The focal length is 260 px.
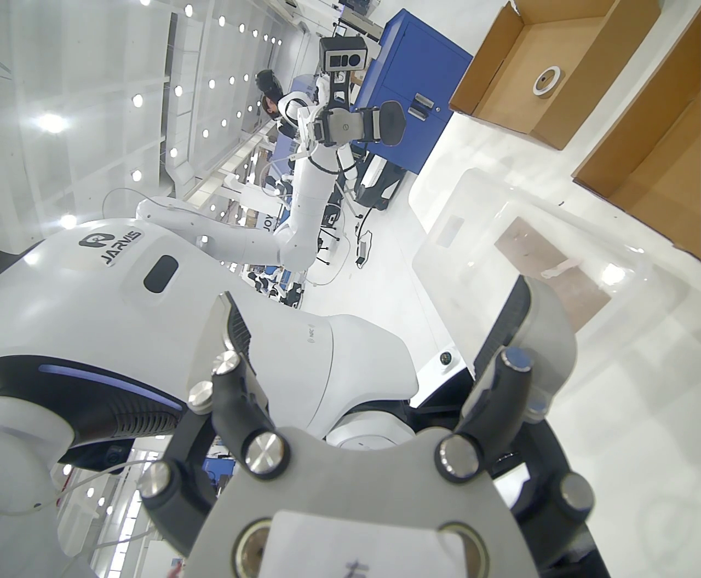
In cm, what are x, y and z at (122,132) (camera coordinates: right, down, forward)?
(-376.9, -233.1, 382.2)

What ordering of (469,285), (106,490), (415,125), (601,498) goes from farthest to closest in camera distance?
(106,490) → (415,125) → (469,285) → (601,498)

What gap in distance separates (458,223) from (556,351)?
0.43m

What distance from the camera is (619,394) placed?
0.25m

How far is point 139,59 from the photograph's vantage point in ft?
11.76

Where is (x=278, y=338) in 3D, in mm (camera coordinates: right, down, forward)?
(-125, 95, 414)

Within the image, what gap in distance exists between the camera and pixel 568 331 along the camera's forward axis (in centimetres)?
7.4

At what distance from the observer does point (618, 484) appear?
0.738 ft

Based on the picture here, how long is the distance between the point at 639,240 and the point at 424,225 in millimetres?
421

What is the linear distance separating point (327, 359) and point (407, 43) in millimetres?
1482

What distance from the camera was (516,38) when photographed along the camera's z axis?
523mm

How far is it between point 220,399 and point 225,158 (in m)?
7.60

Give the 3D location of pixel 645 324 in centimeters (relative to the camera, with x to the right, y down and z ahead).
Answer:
(28.5, 4.6, 24.5)

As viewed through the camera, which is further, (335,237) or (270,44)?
(270,44)

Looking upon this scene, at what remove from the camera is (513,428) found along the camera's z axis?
6.0 cm

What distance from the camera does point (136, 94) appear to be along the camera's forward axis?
378.0cm

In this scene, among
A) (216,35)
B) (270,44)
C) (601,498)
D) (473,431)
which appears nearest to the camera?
(473,431)

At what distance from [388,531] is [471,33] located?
3239mm

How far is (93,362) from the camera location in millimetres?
235

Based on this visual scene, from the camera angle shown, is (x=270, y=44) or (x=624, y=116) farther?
(x=270, y=44)

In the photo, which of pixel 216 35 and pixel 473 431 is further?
pixel 216 35

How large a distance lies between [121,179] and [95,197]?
0.54m

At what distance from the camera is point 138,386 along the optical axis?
0.875ft
